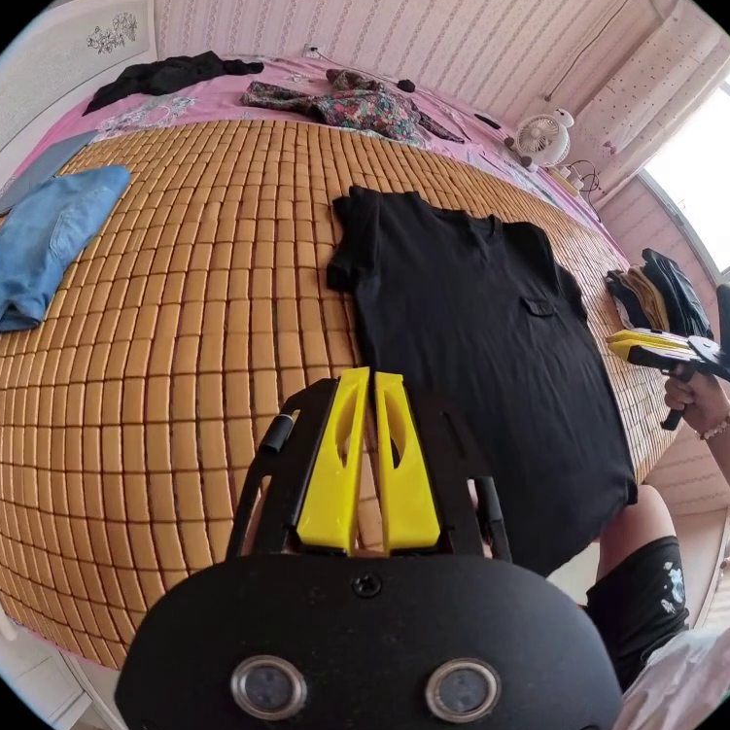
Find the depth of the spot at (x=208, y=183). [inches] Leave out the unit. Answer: 12.4
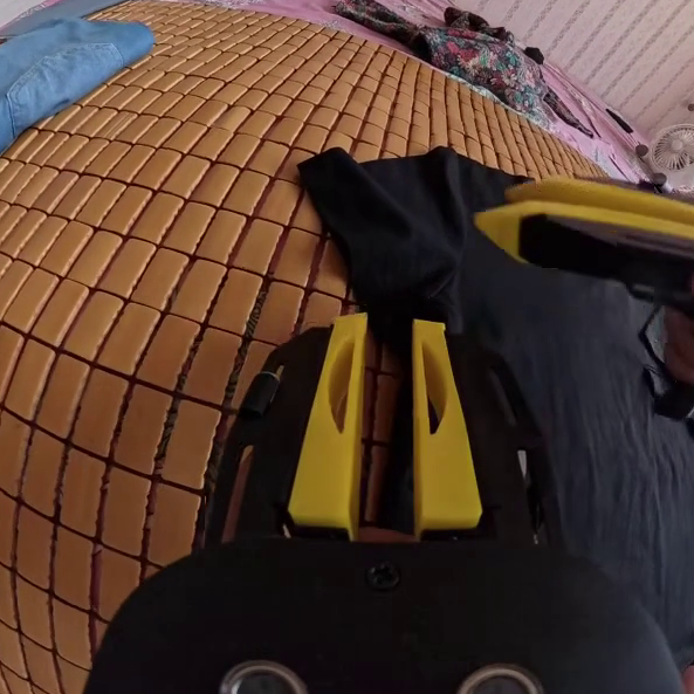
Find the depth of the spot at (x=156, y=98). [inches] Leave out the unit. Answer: 9.0
